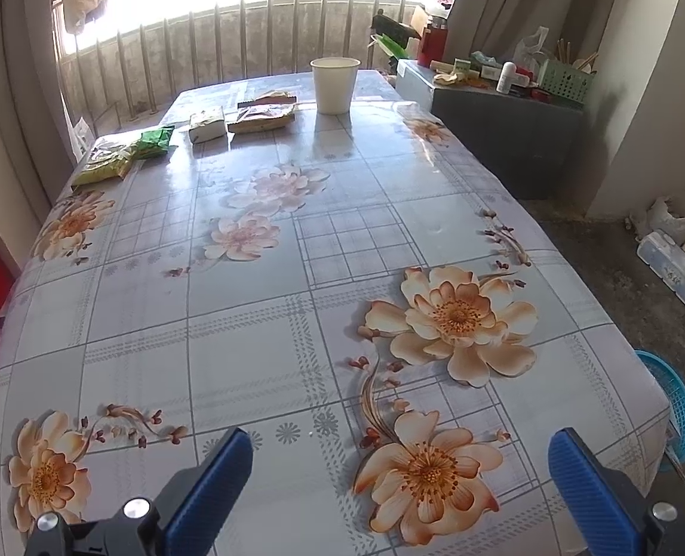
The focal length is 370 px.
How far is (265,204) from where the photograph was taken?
0.37m

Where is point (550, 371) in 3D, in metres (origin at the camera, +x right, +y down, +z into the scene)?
(0.150, 0.065, 0.229)

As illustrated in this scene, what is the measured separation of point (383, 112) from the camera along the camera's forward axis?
546mm

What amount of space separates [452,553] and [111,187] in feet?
1.78

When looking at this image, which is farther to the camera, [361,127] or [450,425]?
[361,127]

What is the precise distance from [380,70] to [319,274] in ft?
7.11

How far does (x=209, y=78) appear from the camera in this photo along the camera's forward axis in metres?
1.88

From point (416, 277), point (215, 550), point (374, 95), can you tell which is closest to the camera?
point (215, 550)

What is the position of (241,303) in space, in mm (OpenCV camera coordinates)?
(-78, 18, 278)

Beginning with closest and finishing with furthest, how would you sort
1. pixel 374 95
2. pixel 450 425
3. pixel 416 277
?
1. pixel 450 425
2. pixel 416 277
3. pixel 374 95

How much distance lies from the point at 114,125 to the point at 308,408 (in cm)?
230.1

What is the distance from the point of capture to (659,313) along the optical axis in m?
0.87

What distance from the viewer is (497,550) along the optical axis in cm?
15.2

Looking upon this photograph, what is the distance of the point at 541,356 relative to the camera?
0.782ft

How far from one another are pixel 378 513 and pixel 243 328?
0.517 feet

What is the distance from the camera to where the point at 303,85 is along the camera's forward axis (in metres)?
0.80

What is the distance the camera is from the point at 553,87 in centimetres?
95.0

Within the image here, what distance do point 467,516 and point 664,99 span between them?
1404mm

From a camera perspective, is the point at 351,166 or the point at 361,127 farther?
the point at 361,127

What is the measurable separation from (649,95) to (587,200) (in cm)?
49.8

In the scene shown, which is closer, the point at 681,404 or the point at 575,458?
the point at 575,458

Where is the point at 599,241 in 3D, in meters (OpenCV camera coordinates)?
(0.916, -0.168, 1.096)

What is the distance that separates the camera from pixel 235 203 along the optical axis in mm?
371
